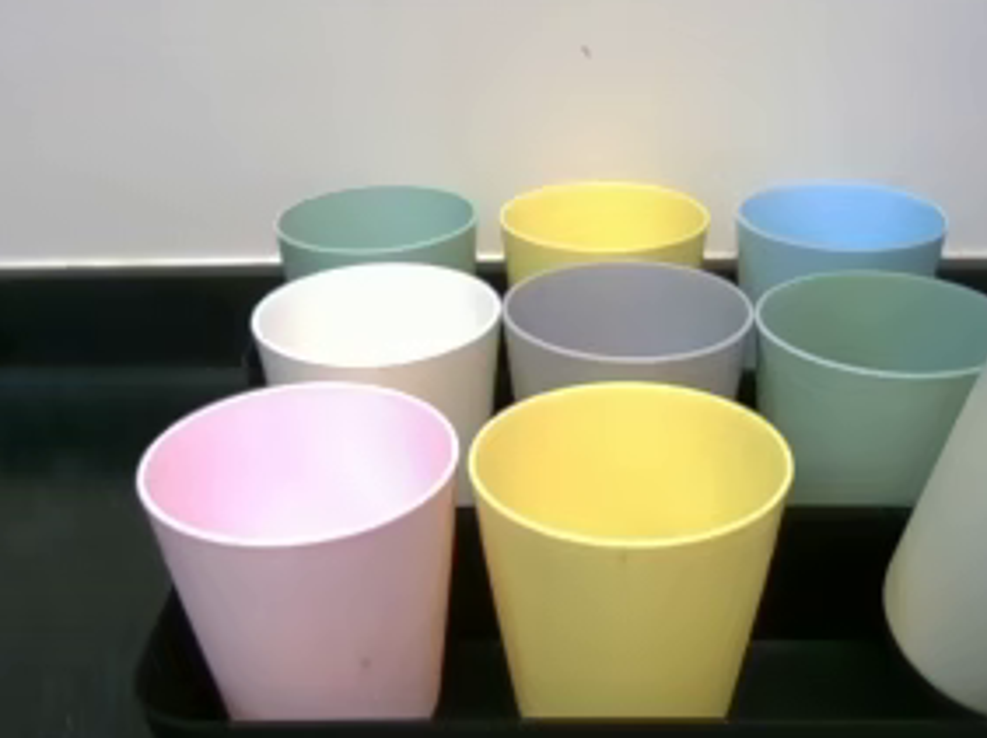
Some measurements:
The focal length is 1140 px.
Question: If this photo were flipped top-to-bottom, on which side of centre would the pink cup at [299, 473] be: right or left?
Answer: left

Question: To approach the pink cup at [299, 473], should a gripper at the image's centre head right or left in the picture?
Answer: left

